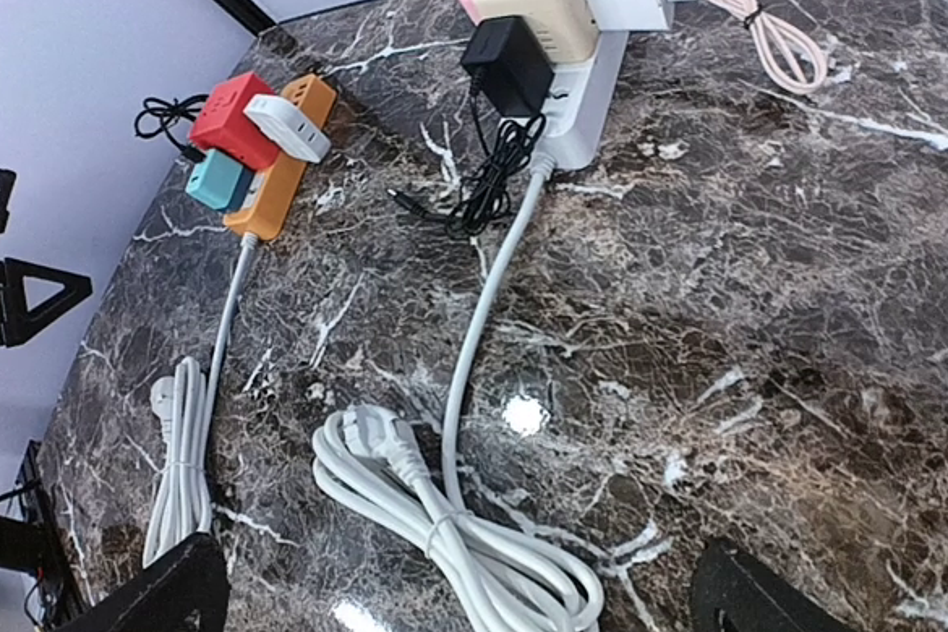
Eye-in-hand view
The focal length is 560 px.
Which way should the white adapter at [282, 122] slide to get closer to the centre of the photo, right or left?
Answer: right
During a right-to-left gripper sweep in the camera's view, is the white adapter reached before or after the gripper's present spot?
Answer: after
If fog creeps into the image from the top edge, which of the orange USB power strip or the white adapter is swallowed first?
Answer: the white adapter
